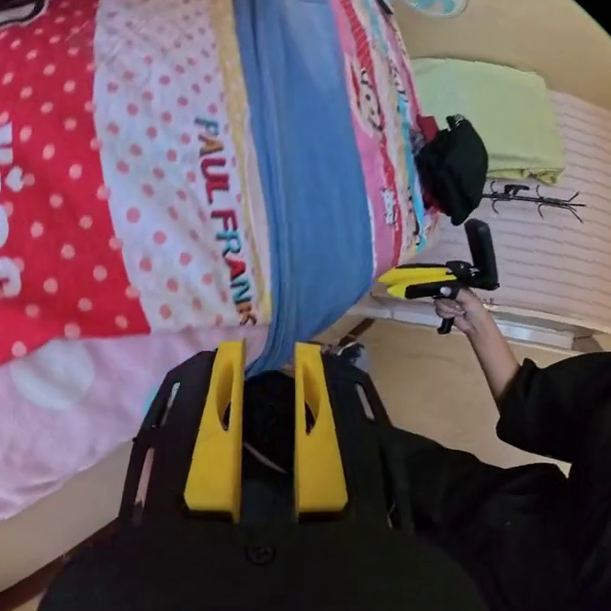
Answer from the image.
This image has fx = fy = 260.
From where the camera is, is point (x=131, y=169) the more distant one compared to the dark bag at (x=454, y=168)? Return a boolean.
False

I want to know how far point (x=302, y=229) is from the camera. In inches, please. Round it. Number only.
11

I'd like the distance from the camera to point (x=231, y=143). In inches, please. Round it. Number only.
7

